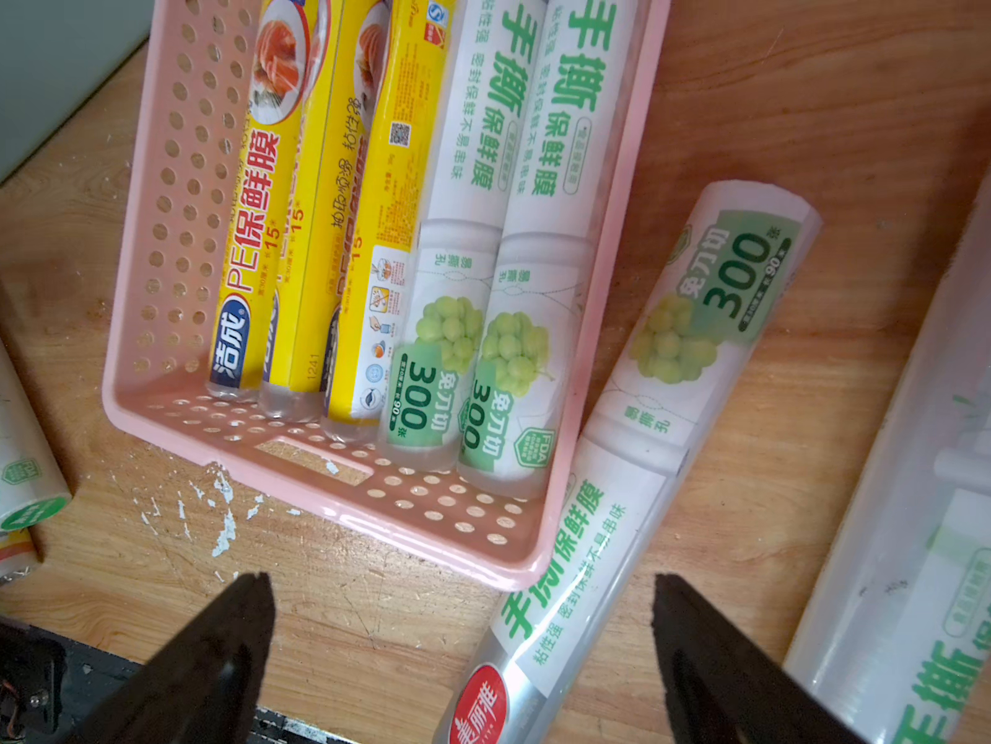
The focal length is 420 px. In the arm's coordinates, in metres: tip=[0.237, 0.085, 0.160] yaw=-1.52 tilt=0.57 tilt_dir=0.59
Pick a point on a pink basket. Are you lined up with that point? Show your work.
Pink basket: pixel (487, 535)
Going straight down, the gripper lands at: (542, 483)
Offset right in the image ≈ -0.020 m
Offset up in the image ≈ -0.017 m
Image right, in the arm's axes = (cos(yaw), sin(yaw)) = (cos(-1.52), sin(-1.52)) = (0.051, -0.999)
Image up, in the arm's axes = (-sin(yaw), cos(yaw)) = (0.999, 0.051)
Move = offset right * image right + offset up * image up = -0.020 * (0.051, -0.999) + (-0.017) * (0.999, 0.051) = (-0.018, 0.019) m
Target = tip + move = (0.237, 0.085) + (-0.018, 0.019) = (0.219, 0.104) m
Distance to move = sqrt((-0.018)^2 + 0.019^2) = 0.026 m
Lined up (within 0.02 m)? 0.026 >= 0.02, so no
